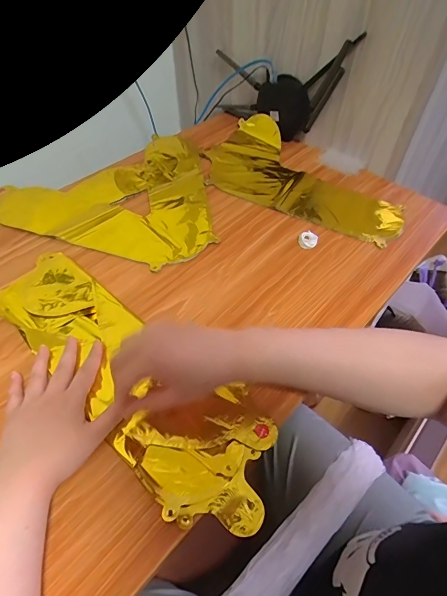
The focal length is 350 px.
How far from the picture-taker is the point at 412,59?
1.709 feet

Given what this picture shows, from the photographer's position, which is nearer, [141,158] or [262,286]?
[262,286]

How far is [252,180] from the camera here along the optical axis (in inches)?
25.86

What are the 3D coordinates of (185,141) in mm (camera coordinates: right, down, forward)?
(-79, -326, 731)

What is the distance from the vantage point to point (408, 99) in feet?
1.840

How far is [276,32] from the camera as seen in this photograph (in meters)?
0.637

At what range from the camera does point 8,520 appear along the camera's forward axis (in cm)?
27.6

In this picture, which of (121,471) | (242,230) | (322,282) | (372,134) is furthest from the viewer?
(372,134)

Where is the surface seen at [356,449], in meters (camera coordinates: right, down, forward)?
(0.214, 0.244, 0.564)

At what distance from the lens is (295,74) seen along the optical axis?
65.7cm

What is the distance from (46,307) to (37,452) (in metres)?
0.204

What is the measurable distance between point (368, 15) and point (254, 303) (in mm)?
473

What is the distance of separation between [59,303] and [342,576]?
0.464 m

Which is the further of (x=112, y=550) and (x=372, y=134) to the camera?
(x=372, y=134)

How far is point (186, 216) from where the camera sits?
0.579 m

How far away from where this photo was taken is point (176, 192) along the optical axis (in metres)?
0.634

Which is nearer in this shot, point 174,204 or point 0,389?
point 0,389

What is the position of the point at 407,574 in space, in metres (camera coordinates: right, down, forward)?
(0.156, 0.235, 0.298)

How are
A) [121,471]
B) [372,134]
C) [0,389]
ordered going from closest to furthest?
1. [121,471]
2. [0,389]
3. [372,134]

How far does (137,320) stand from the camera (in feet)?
1.501

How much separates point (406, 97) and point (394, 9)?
4.70 inches

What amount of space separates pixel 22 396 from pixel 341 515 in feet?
1.469

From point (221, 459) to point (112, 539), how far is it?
117 mm
